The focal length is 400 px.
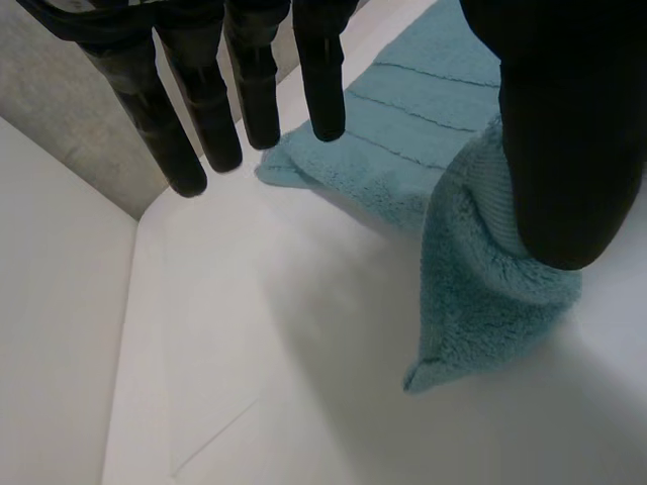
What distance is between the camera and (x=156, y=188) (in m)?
0.674

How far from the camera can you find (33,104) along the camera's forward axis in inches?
22.49

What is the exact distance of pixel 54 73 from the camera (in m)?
0.563

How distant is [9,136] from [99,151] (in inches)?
4.46

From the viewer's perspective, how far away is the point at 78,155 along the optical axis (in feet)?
2.024

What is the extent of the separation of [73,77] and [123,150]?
0.118 metres

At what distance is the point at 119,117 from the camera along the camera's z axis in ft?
2.004

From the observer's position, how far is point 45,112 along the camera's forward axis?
1.903ft

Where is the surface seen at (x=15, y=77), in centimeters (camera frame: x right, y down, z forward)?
(-43.3, -23.7, 55.2)

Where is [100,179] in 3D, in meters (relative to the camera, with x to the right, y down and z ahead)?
(-0.364, -0.108, 0.641)

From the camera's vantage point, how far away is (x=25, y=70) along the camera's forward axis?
552 mm

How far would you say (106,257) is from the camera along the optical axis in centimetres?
51.0

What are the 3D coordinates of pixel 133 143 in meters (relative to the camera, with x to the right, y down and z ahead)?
(-0.306, -0.164, 0.633)

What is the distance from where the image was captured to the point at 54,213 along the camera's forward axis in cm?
49.0

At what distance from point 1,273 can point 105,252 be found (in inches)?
6.17
